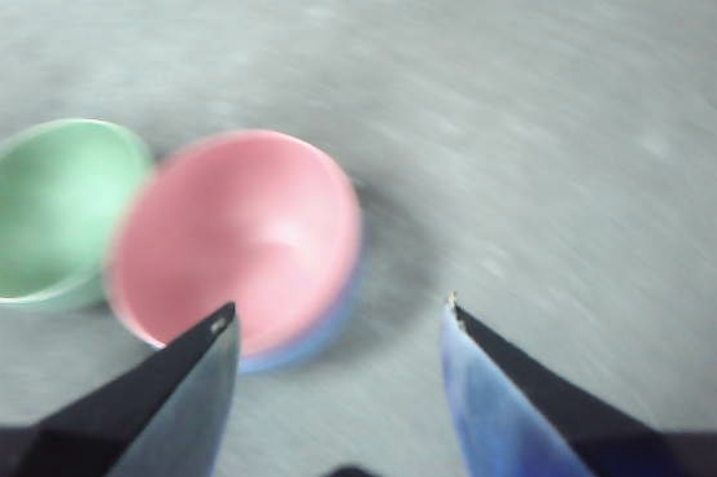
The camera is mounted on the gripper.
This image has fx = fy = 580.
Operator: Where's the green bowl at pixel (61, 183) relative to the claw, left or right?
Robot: left
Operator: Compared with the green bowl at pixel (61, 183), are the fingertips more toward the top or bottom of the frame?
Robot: bottom
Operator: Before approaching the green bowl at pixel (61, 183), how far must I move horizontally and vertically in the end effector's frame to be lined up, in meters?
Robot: 0.229 meters left and 0.086 meters down
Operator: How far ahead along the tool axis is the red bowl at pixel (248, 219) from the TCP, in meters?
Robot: 0.286 meters
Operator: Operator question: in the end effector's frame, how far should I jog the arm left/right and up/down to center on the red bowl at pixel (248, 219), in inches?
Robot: 2.7 inches left and 3.6 inches down
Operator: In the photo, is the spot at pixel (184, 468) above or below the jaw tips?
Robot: below
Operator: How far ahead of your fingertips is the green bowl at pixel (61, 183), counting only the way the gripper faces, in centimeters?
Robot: 35.1 centimeters
